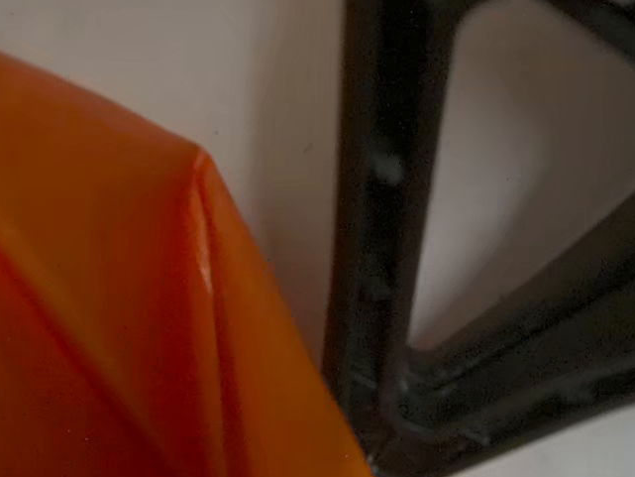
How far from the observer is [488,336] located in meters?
0.091

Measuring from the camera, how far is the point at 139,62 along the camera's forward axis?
0.455 feet

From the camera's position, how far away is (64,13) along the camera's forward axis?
147 millimetres

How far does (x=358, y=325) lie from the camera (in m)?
0.083

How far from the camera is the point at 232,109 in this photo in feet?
0.427

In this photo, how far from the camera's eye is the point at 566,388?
3.00 inches
